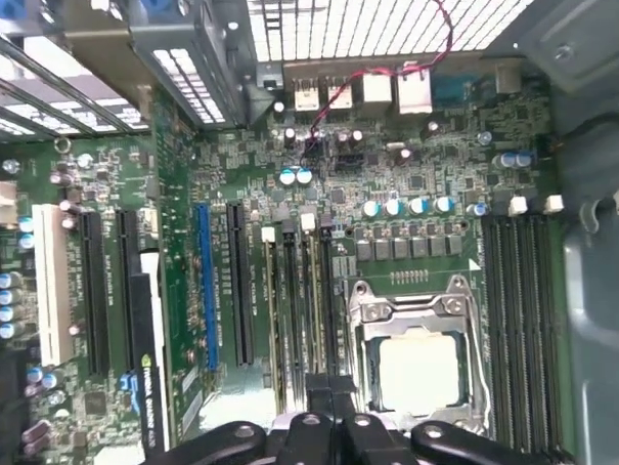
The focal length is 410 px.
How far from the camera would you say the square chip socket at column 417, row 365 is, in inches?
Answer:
8.8 in
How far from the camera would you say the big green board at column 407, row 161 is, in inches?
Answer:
9.2 in
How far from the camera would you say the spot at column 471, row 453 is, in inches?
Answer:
3.9 in
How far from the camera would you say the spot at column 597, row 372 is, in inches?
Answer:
8.6 in
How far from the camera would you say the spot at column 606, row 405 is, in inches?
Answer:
8.4 in
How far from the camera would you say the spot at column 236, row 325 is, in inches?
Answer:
8.9 in
